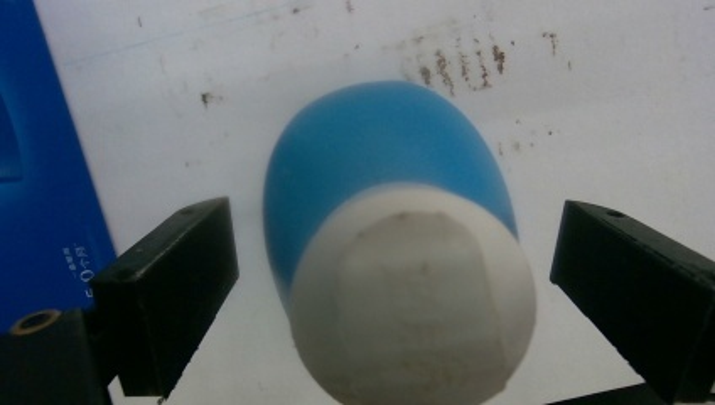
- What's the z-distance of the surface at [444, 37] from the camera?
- 21.8 cm
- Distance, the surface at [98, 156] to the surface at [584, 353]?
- 34.7 cm
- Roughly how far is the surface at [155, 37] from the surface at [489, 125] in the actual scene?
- 21.0 cm
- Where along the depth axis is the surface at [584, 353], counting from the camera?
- 25.0 cm
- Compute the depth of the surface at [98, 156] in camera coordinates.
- 22.8 cm
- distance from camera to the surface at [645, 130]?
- 22.6 cm
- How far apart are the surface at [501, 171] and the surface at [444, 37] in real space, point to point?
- 8.9 cm
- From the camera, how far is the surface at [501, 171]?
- 23.0 cm
